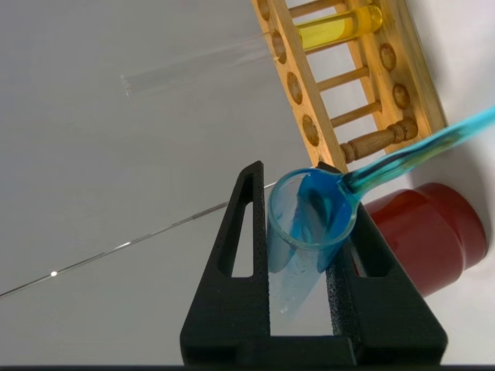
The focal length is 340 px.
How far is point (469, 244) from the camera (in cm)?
22.7
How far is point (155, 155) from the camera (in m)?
0.401
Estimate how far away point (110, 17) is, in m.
0.383
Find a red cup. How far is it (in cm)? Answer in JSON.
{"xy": [424, 217], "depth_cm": 22.8}
